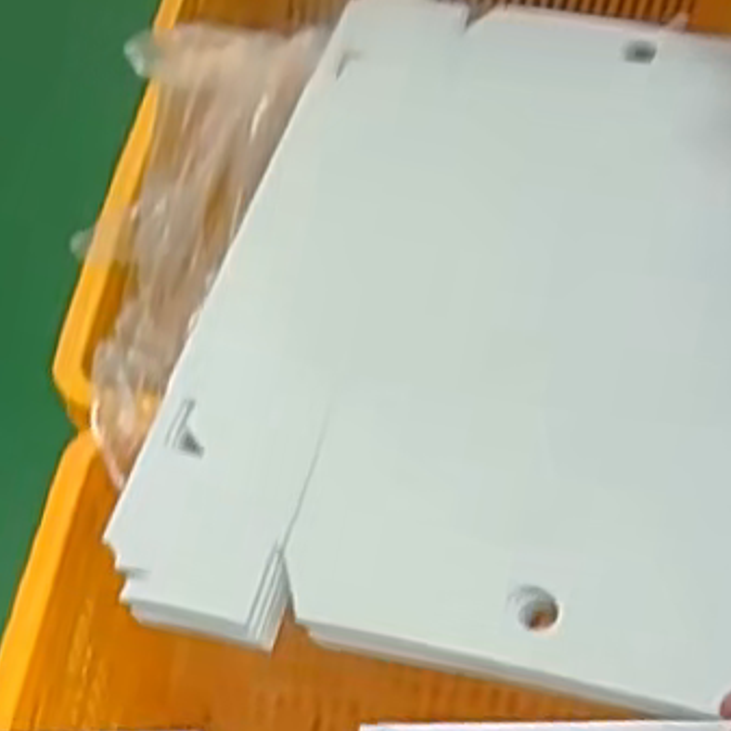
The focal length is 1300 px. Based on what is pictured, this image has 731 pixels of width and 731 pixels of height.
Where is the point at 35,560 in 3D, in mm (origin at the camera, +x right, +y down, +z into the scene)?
(-198, 117, 762)

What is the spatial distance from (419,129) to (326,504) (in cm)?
42.1

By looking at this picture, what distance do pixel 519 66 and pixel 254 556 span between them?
0.589 metres

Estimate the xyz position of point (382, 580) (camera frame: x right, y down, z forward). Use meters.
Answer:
(0.010, 0.127, 0.761)

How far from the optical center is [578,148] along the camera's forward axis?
110.9 centimetres

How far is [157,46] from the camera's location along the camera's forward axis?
114.2cm

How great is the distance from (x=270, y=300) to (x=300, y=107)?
247mm

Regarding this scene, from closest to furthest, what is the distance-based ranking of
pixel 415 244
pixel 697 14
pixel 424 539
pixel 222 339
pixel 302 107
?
pixel 424 539 → pixel 222 339 → pixel 415 244 → pixel 302 107 → pixel 697 14

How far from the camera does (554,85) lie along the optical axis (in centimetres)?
115.9

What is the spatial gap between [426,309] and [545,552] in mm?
235

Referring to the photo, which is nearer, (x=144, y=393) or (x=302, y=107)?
(x=144, y=393)

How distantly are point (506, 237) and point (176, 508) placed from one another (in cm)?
38.7

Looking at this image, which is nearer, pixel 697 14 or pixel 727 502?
pixel 727 502

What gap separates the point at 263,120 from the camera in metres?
1.100

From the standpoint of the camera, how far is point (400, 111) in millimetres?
1114

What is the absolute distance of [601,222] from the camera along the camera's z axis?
1.061 meters

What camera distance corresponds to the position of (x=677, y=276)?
3.365 feet

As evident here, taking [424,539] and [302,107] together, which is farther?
[302,107]

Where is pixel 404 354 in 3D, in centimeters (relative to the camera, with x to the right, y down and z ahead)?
(2.7, -0.6, 91.6)

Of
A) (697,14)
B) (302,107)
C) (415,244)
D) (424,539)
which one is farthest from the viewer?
(697,14)

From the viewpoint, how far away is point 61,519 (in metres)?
0.792

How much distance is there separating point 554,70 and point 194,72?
0.312 m

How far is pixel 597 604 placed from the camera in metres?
0.763
